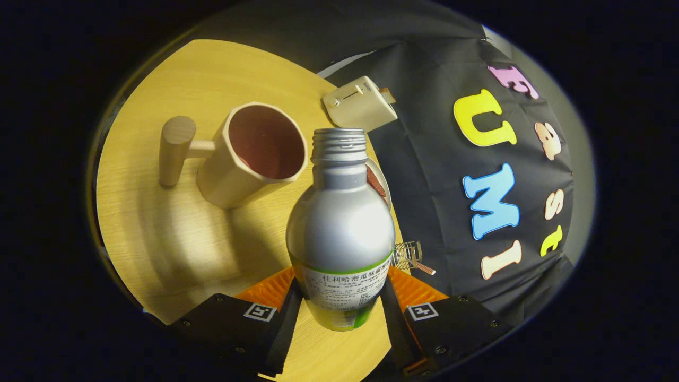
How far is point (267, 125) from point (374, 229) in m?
0.182

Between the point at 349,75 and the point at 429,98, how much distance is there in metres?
0.512

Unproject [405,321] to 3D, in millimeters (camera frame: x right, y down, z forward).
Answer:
(32, 73, 63)

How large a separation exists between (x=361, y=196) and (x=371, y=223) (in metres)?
0.016

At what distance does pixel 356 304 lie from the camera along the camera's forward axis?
0.093m

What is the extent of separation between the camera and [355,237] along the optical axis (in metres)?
0.076

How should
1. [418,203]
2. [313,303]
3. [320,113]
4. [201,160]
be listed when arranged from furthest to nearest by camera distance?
1. [418,203]
2. [320,113]
3. [201,160]
4. [313,303]

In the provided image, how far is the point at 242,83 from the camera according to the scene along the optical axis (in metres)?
0.253

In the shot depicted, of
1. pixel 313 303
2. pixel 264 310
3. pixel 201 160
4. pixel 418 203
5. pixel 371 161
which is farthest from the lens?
pixel 418 203

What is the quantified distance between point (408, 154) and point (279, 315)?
2.626 feet

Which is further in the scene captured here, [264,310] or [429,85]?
[429,85]

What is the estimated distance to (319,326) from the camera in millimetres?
193

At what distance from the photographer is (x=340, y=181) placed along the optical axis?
8.0 centimetres

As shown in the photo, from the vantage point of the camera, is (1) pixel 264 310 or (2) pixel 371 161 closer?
(1) pixel 264 310

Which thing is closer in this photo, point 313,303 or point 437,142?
point 313,303

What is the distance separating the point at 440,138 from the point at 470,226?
0.474 metres

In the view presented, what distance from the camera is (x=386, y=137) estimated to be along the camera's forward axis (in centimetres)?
77.0

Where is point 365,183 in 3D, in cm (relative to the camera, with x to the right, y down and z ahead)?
(1.1, -0.8, 8.9)

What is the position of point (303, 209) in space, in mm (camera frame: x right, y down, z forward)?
(-20, 6, 84)

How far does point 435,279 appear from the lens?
0.701 m

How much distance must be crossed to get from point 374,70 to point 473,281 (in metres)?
1.413

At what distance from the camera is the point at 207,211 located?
161 mm

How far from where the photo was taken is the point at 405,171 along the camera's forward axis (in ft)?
2.449
